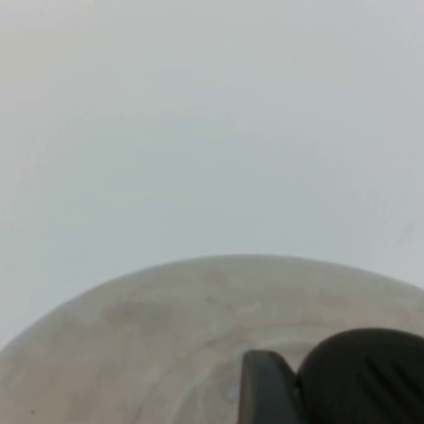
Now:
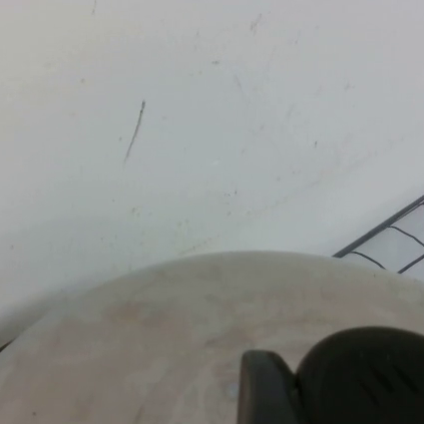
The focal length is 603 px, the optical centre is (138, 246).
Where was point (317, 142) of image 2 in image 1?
out of view
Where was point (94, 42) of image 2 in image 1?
[388, 194]
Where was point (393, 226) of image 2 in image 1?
out of view
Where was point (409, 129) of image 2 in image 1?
out of view
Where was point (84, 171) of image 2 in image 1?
[369, 255]
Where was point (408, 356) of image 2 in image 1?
on the gripper
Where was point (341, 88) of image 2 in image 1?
out of view
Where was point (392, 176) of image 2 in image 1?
out of view
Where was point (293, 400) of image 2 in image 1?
on the gripper
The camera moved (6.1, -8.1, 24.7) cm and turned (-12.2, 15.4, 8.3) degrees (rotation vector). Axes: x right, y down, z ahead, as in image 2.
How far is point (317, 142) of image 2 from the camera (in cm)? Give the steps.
Match in image 1: out of view, so can't triangulate
Depth by eye ≈ 35.2 cm
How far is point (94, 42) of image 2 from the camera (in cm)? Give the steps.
Match in image 1: (388, 194)
Lens distortion: small
With the camera's turn undone = (388, 194) rotated by (12.2, -15.4, -8.3) degrees = (201, 44)
Disparity in x = 201 − 94 = 107 px
Pixels from centre = 201 − 138 = 63 px
Depth = (focal length × move right − pixels from centre × move ahead) ÷ disparity = (603 × 6.1 − 63 × 24.7) ÷ 107 = (3678.3 − 1556.1) ÷ 107 = 2122.2 ÷ 107 = 19.8 cm
